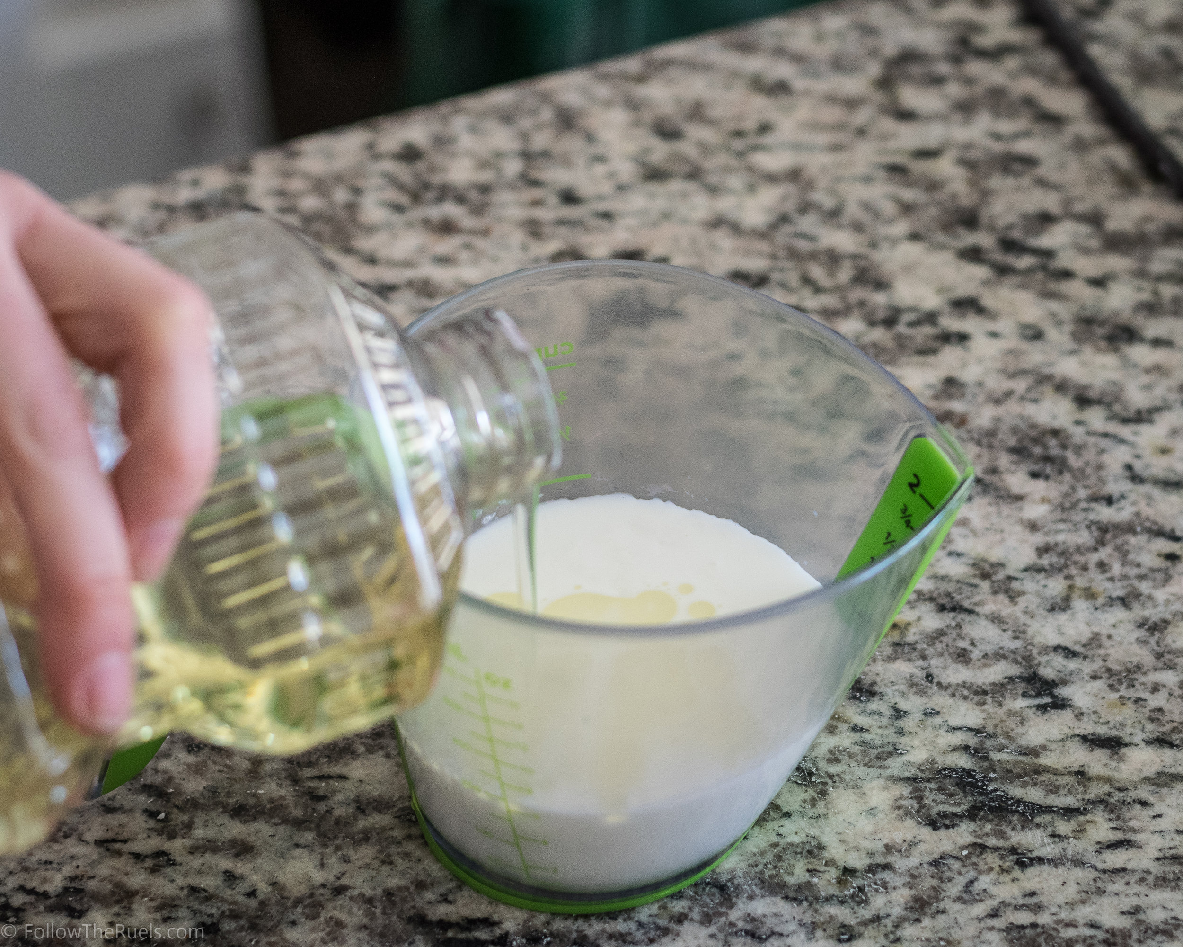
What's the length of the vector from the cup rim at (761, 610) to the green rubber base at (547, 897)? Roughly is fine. 10 cm
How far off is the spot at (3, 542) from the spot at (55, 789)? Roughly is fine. 5 cm
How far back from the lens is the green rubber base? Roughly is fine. 36 cm
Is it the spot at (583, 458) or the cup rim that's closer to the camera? the cup rim
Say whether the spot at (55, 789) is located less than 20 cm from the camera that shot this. no
